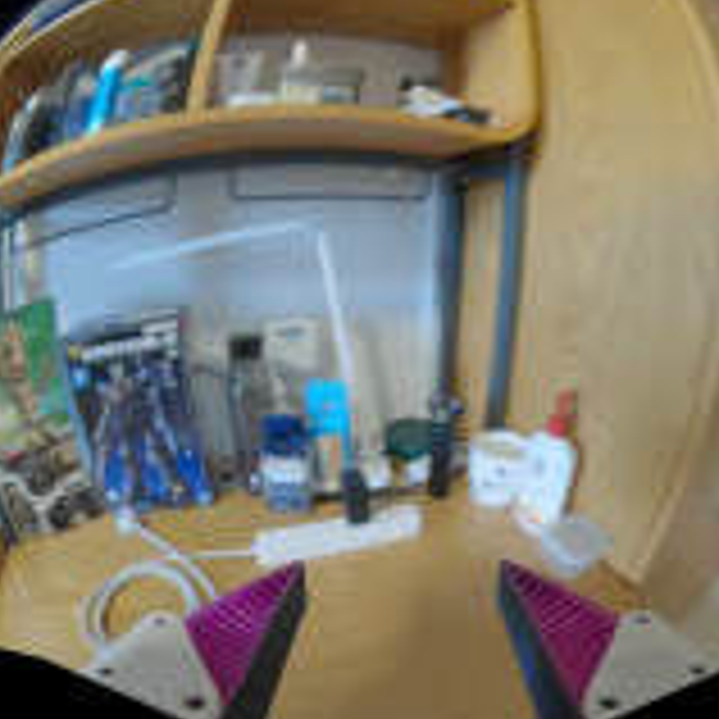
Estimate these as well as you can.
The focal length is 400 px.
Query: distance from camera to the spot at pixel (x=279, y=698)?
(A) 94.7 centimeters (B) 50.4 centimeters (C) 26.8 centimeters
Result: (C) 26.8 centimeters
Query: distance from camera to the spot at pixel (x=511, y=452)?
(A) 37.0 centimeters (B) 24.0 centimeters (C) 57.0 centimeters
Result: (C) 57.0 centimeters
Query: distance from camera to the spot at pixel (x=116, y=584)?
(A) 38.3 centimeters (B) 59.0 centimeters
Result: (A) 38.3 centimeters
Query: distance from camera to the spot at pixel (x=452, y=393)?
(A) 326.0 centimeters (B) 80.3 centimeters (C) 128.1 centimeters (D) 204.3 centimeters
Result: (B) 80.3 centimeters
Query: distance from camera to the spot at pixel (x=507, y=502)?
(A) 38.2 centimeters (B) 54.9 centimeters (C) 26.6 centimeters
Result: (B) 54.9 centimeters
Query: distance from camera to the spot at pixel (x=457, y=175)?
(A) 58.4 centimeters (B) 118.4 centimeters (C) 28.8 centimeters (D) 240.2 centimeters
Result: (A) 58.4 centimeters
